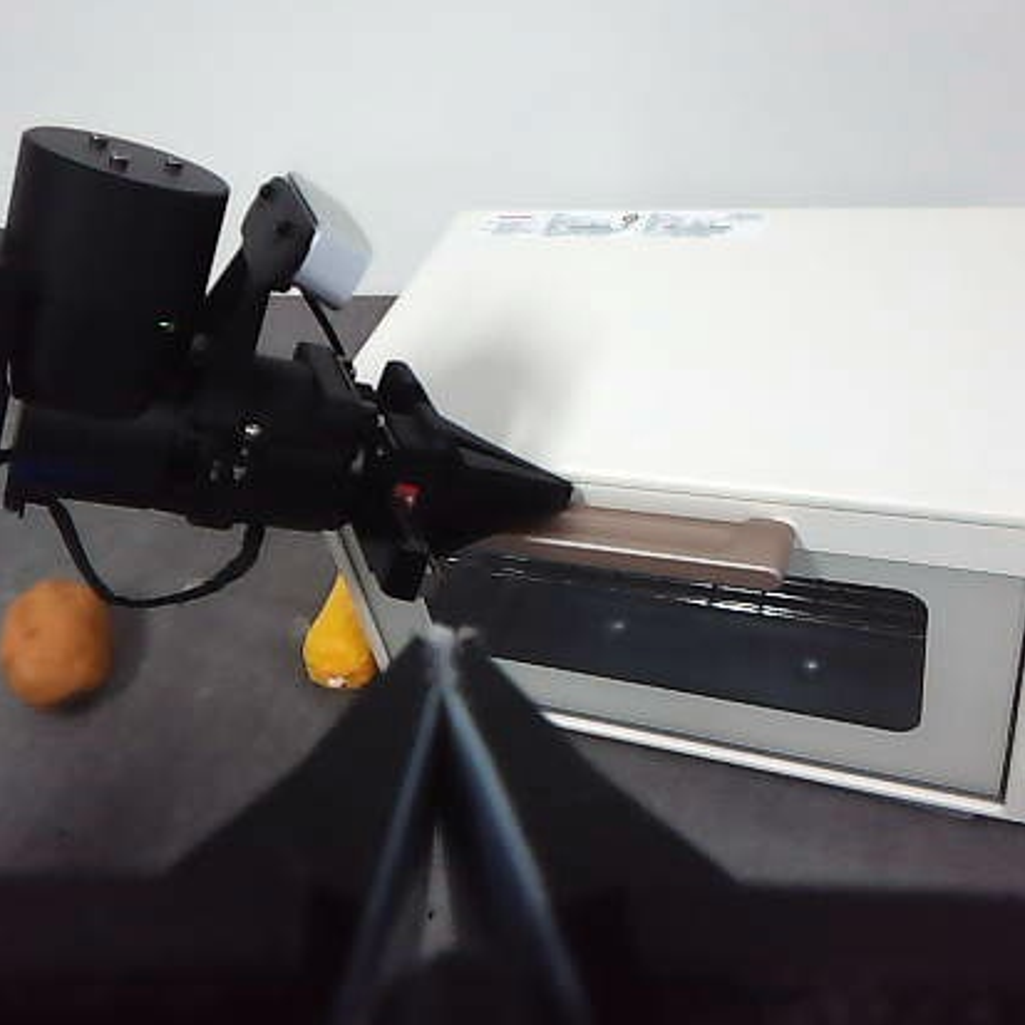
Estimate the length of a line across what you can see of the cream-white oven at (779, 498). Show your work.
True size ≈ 26.8 cm
Endpoints: (779, 212), (779, 770)
Size in pixels = 770 - 212 = 558 px
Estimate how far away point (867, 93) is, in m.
0.731
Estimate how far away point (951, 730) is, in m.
0.461
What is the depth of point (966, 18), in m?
0.683
